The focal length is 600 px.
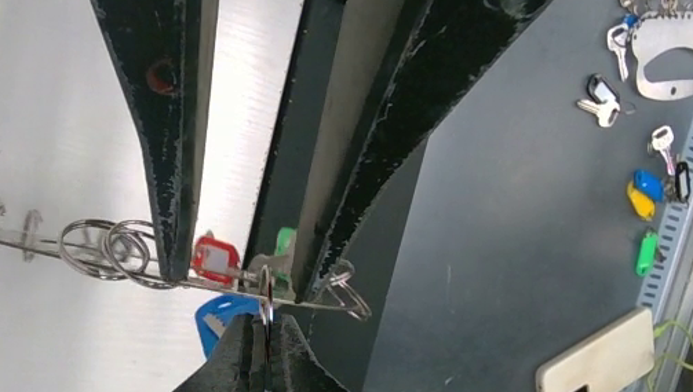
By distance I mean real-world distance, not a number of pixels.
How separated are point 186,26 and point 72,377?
369mm

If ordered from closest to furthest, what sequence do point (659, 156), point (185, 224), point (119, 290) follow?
point (185, 224) → point (119, 290) → point (659, 156)

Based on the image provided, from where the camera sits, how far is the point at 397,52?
8.5 cm

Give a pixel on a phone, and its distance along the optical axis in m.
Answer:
(593, 366), 0.645 m

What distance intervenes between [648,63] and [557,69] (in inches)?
4.72

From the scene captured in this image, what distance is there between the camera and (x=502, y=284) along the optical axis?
1.889ft

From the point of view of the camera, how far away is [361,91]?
96 mm

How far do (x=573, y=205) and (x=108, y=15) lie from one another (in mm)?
588

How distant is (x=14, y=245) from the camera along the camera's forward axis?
35.0 centimetres

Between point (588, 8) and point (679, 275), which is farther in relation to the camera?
point (679, 275)

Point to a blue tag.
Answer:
(223, 318)

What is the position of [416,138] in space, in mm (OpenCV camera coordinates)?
(10, -9, 96)

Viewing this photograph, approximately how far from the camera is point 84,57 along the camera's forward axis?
1.191ft

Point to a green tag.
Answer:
(284, 242)

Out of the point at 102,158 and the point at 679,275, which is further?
the point at 679,275

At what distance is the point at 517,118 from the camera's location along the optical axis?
0.556m

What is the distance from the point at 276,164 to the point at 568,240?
0.326 metres

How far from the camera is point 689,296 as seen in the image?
0.735 metres

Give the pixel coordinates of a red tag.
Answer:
(214, 259)

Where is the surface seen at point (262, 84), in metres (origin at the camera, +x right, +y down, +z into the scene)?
(-0.061, -0.078, 0.426)

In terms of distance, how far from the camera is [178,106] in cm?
9.1
